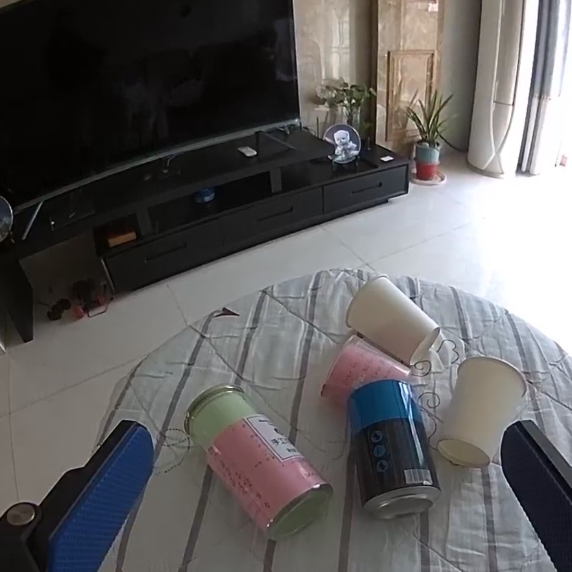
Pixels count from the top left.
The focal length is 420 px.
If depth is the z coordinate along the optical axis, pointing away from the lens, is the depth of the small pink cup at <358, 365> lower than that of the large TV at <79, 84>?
yes
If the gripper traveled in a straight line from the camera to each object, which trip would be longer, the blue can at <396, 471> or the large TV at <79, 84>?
the large TV
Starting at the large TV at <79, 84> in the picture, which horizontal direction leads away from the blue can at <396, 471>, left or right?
left
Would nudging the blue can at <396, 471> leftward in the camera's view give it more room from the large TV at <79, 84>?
no
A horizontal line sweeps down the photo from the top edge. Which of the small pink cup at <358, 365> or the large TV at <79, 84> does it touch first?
the large TV
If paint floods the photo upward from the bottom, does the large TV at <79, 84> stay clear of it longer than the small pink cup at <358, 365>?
yes
